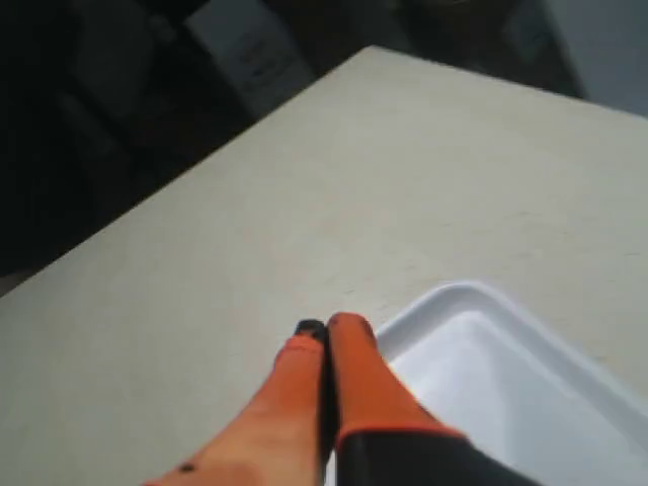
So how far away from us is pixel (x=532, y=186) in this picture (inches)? about 13.9 in
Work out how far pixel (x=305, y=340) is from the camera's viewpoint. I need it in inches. about 4.1 in
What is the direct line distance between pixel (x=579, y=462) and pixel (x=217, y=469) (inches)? about 8.6 in
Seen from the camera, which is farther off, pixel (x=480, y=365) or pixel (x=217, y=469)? pixel (x=480, y=365)
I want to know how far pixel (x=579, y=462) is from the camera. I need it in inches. about 8.8 in
